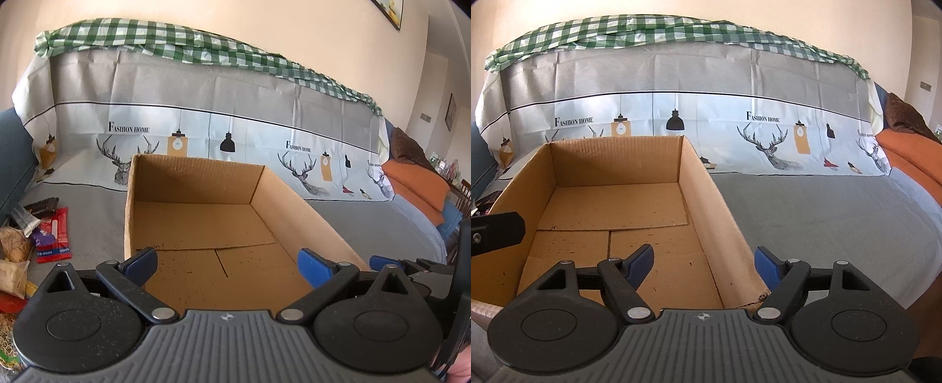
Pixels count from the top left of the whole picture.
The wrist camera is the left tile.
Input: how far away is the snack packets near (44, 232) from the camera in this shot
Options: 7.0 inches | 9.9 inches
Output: 9.9 inches
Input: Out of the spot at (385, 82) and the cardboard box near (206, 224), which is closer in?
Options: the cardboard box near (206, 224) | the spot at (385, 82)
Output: the cardboard box near (206, 224)
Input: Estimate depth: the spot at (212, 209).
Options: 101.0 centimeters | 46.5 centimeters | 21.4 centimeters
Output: 46.5 centimeters
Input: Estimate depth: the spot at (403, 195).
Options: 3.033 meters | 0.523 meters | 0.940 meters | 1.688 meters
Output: 0.940 meters
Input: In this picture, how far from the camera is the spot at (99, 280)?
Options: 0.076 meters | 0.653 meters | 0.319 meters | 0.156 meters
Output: 0.076 meters
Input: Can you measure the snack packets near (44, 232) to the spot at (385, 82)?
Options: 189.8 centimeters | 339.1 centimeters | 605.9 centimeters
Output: 189.8 centimeters
